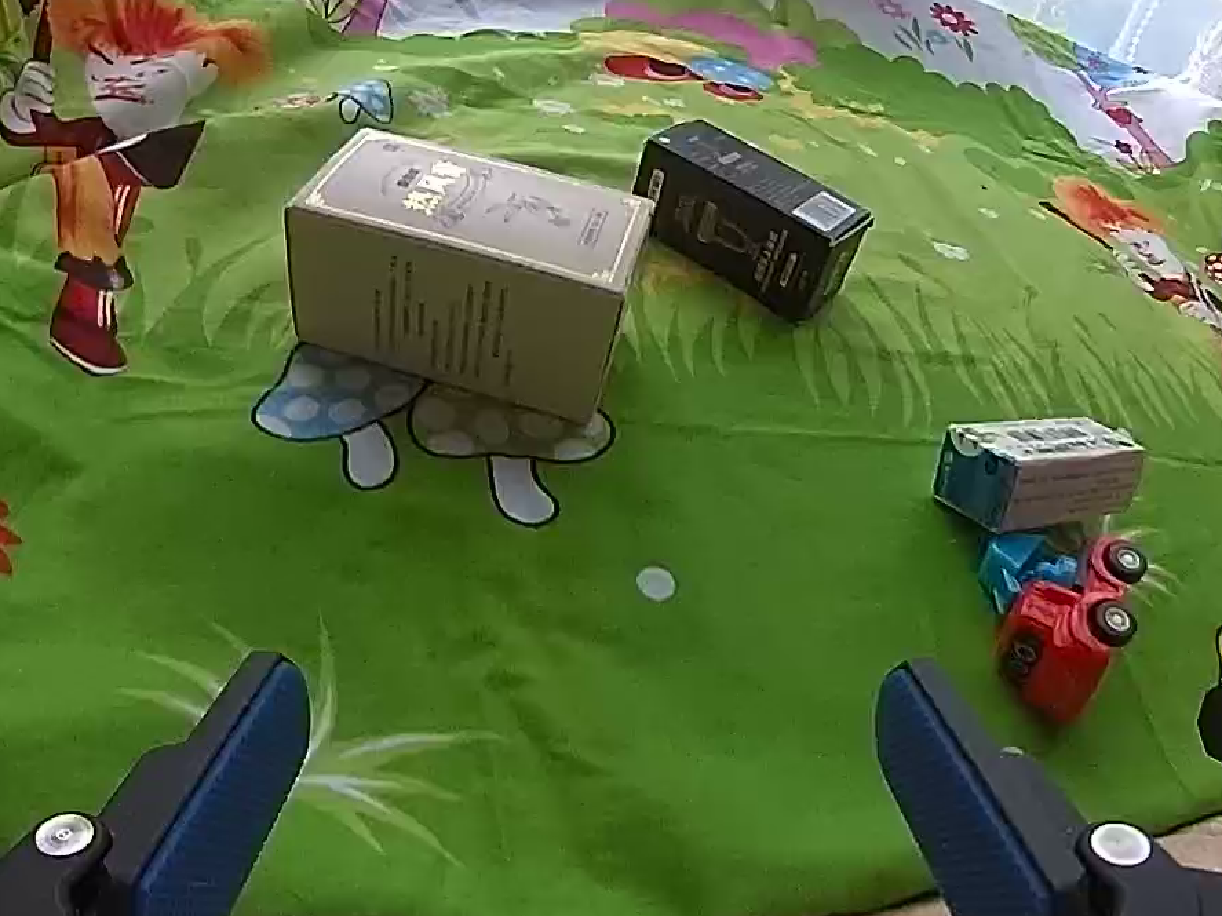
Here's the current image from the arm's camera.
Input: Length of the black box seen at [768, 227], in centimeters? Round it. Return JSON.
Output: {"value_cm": 9}
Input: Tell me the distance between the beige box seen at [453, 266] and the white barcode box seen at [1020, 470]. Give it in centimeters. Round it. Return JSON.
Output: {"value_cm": 17}
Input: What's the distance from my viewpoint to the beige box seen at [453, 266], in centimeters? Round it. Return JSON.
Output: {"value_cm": 22}
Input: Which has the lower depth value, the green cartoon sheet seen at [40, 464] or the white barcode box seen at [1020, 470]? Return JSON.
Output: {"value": "green cartoon sheet"}
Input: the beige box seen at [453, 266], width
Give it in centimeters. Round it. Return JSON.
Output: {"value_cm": 7}
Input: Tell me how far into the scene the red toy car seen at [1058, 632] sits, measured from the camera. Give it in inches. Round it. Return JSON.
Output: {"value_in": 8}
